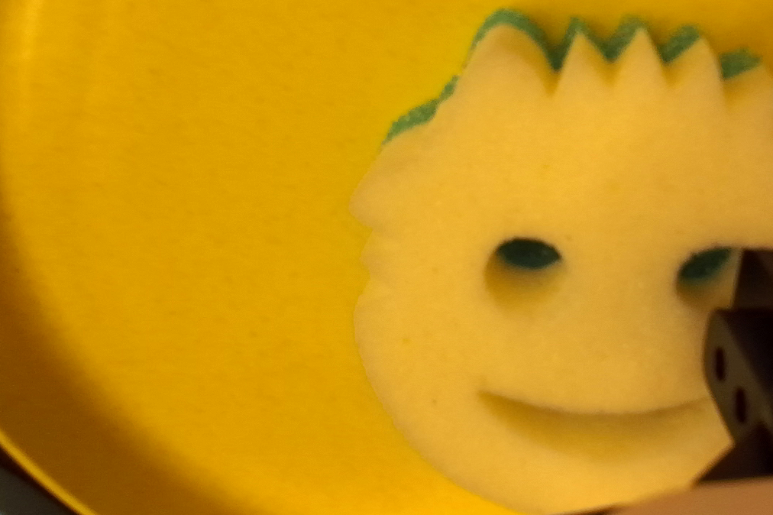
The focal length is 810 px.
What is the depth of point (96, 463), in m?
0.20
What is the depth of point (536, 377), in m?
0.16
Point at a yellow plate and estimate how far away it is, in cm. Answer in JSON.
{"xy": [182, 261], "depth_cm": 19.0}
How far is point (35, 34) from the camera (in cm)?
16.3
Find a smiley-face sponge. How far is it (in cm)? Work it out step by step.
Pixel: (594, 330)
Edge pixels: (438, 470), (715, 53)
Apparent size = sqrt((715 - 438)^2 + (470 - 53)^2) = 501 px
Real size: about 9.5 cm
Distance from the camera = focal length * real size / apparent size = 810 * 9.5 / 501 = 15.4 cm
